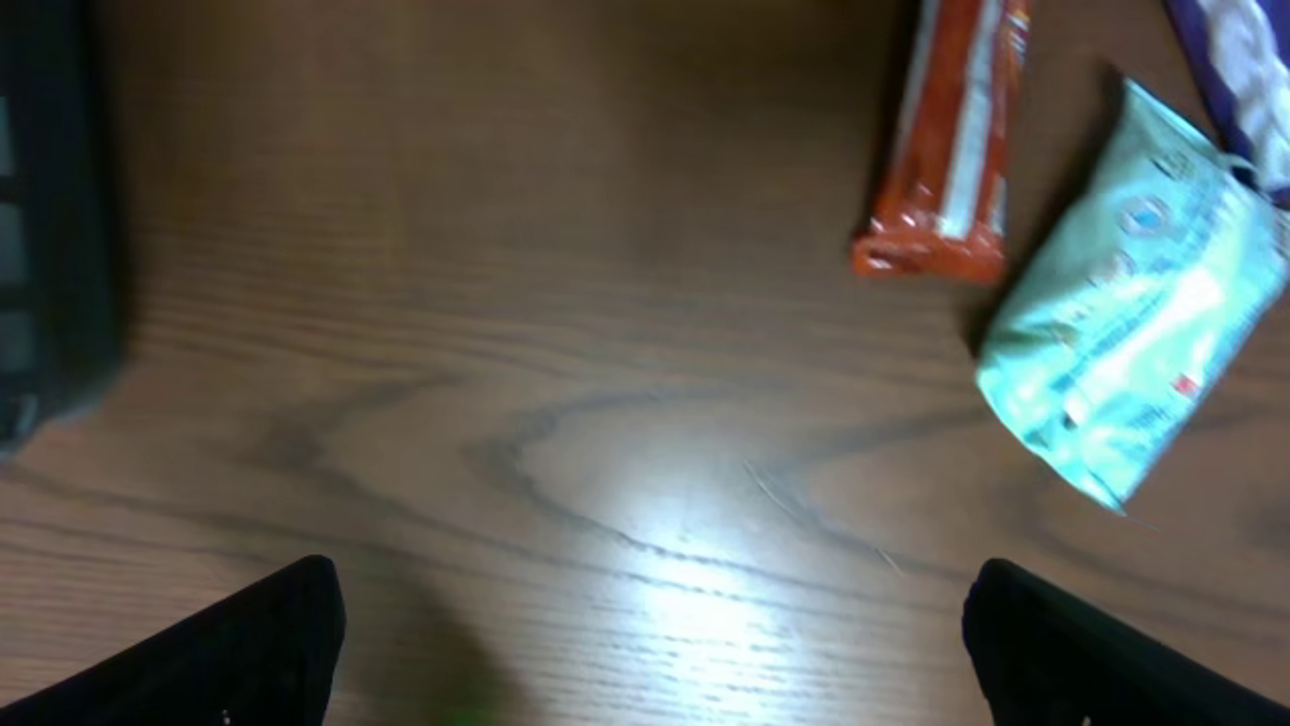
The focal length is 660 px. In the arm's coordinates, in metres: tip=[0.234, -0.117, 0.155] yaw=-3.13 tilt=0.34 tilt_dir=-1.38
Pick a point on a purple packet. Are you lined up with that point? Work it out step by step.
Purple packet: at (1246, 103)
Where the gripper would land: (674, 400)
Offset right in the picture ~ 0.182 m
Offset up in the picture ~ 0.106 m
Picture right, in the arm's axes = (cos(yaw), sin(yaw)) = (cos(-3.13), sin(-3.13)) = (-1.000, -0.012)
Picture up, in the arm's axes = (-sin(yaw), cos(yaw)) = (0.012, -1.000)
Move = offset right * picture right + offset up * picture up = 0.182 * (-1.000, -0.012) + 0.106 * (0.012, -1.000) = (-0.181, -0.108) m
Target = tip + move = (0.234, -0.117) + (-0.181, -0.108) = (0.053, -0.225) m
Distance to move = sqrt((-0.181)**2 + (-0.108)**2) = 0.211 m
Lined up (within 0.02 m)? 0.211 >= 0.02, so no
